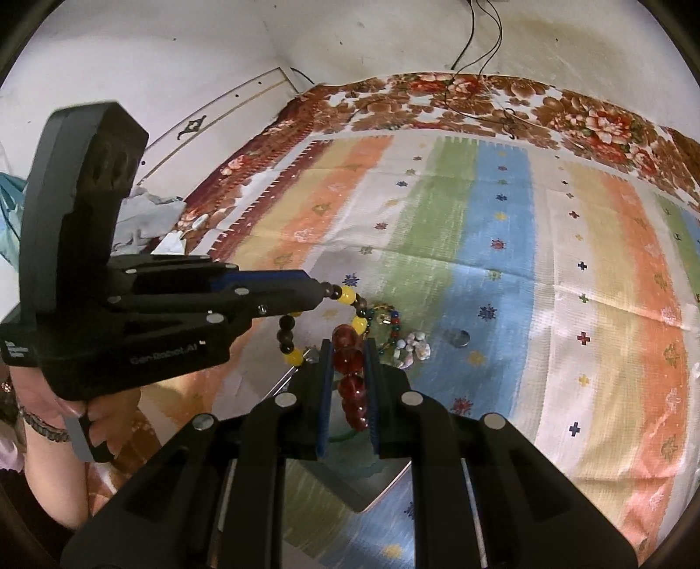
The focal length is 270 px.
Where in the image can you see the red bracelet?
[350,363]

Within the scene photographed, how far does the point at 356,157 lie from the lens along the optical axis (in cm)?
59.9

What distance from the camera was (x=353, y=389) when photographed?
12.5 cm

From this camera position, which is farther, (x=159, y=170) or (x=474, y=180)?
(x=159, y=170)

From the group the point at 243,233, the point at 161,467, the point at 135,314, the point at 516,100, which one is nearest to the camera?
the point at 161,467

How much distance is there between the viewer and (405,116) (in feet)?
2.29

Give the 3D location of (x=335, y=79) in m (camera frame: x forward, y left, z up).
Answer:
(0.993, 0.065, 0.957)

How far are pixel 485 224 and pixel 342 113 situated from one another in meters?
0.71

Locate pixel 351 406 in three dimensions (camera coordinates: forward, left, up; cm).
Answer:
(12.6, -0.1, -6.2)

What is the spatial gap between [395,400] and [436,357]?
225mm

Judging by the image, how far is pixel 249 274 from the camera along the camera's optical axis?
14.5cm

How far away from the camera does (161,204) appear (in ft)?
2.26

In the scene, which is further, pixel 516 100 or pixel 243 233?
pixel 516 100

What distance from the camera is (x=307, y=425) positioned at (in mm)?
72

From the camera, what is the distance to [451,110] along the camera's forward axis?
659 millimetres

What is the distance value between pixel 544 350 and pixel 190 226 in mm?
768

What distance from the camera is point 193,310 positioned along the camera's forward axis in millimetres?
95

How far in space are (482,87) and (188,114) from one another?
1.08 m
